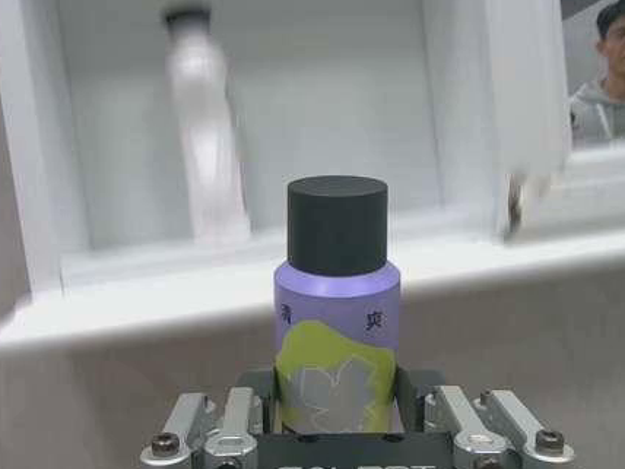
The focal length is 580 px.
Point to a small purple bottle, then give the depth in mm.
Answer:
(335, 319), 182 mm

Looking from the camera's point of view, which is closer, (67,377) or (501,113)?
(501,113)

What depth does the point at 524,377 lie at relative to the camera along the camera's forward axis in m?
0.47

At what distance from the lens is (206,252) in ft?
1.09

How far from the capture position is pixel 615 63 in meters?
0.39

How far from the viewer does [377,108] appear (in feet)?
1.46

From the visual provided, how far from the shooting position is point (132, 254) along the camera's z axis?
0.33 meters

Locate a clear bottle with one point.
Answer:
(202, 142)

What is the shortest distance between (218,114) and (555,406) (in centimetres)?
36.5

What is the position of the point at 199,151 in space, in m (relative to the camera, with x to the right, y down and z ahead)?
(-0.070, -0.051, 0.356)

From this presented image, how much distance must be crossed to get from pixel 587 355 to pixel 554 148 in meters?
0.22

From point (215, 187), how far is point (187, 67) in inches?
2.93

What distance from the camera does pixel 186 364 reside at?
42.8cm

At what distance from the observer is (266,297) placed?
315 mm

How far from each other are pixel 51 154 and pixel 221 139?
0.10 m

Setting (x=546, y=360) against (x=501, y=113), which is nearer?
(x=501, y=113)

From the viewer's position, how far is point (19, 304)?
409 millimetres

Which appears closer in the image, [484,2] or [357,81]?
[484,2]

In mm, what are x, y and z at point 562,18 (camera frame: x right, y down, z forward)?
(162, -140, 375)
